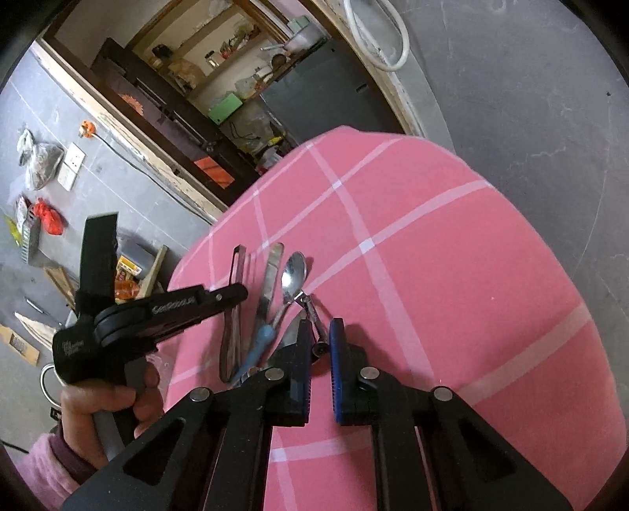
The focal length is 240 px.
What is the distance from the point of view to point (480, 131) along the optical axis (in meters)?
0.512

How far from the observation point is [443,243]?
4.79 inches

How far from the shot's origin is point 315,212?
23.4 centimetres

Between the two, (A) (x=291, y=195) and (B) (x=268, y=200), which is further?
(B) (x=268, y=200)

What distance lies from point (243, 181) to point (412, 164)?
1.446 metres

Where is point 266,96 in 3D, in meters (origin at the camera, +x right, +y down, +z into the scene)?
(-0.205, -0.700, 0.810)

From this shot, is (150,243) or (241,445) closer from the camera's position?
(241,445)

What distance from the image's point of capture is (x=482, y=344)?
0.280 feet

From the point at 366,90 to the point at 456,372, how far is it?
3.833ft

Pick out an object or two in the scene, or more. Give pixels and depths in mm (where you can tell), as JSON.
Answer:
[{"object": "spoon", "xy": [293, 273], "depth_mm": 190}, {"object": "metal peeler", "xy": [312, 314]}]

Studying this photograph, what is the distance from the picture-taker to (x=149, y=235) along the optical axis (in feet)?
2.357

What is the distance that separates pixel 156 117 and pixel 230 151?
565 millimetres

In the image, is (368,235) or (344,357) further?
(368,235)

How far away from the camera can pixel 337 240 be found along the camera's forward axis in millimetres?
183

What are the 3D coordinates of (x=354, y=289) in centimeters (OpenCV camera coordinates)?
(2.2, 1.4, 14.2)

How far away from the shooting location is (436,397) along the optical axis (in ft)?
0.206

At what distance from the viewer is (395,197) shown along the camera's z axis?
16.4 centimetres

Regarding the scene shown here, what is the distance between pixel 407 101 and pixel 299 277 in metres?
0.740
